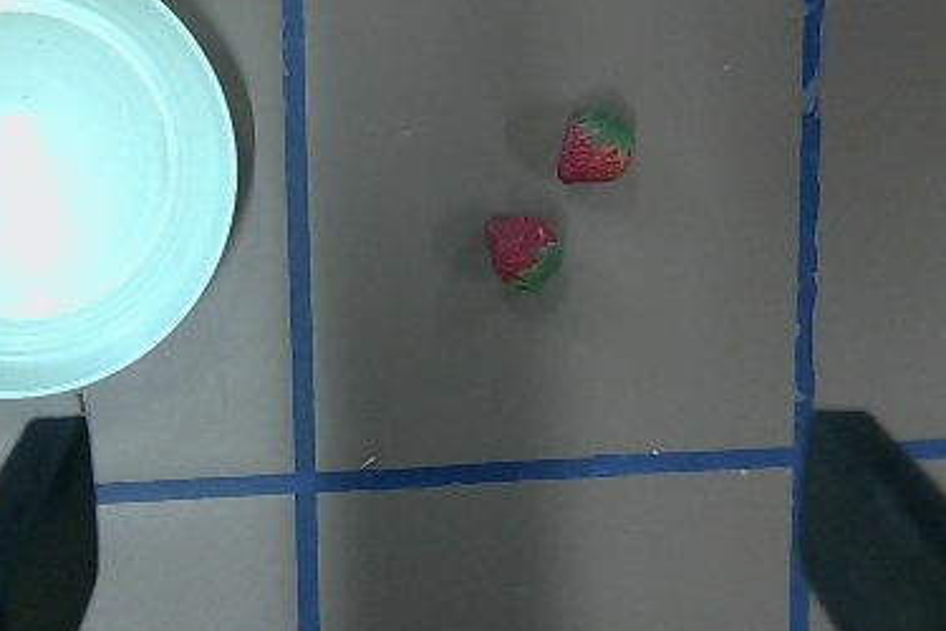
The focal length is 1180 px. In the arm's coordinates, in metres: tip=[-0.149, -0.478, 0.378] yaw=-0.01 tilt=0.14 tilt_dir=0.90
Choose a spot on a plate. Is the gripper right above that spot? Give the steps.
Plate: pixel (1, 145)
Spot straight below the gripper: (333, 160)
Offset right in the image ≈ -0.145 m
Offset up in the image ≈ 0.011 m
Image right, in the arm's axes = (cos(yaw), sin(yaw)) = (cos(-0.01), sin(-0.01)) = (1.000, -0.010)
Image up, in the arm's axes = (-sin(yaw), cos(yaw)) = (0.010, 1.000)
Move = offset right × image right + offset up × image up = -0.145 × (1.000, -0.010) + 0.011 × (0.010, 1.000) = (-0.145, 0.012) m
New position = tip + move = (-0.149, -0.478) + (-0.145, 0.012) = (-0.294, -0.466) m
Distance to move = √((-0.145)² + 0.012²) = 0.145 m
Lined up (within 0.02 m)? 0.145 ≥ 0.02, so no
